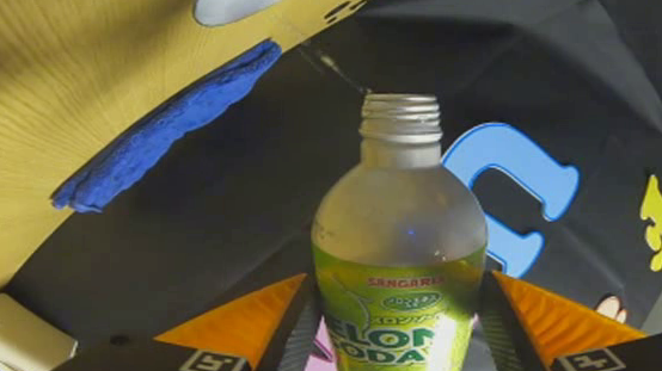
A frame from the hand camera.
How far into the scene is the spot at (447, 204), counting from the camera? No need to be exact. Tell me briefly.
Seen from the camera, the spot at (447, 204) lies at a depth of 0.11 metres.
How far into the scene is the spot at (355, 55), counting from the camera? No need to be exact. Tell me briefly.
Seen from the camera, the spot at (355, 55) lies at a depth of 0.57 metres.
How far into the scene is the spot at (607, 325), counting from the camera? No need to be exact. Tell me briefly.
Seen from the camera, the spot at (607, 325) lies at a depth of 0.08 metres.
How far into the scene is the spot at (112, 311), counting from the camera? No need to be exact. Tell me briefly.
Seen from the camera, the spot at (112, 311) lies at a depth of 0.47 metres.
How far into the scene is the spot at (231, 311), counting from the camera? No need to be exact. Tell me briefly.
Seen from the camera, the spot at (231, 311) lies at a depth of 0.11 metres.
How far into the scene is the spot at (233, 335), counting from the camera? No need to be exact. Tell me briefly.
Seen from the camera, the spot at (233, 335) lies at a depth of 0.10 metres.
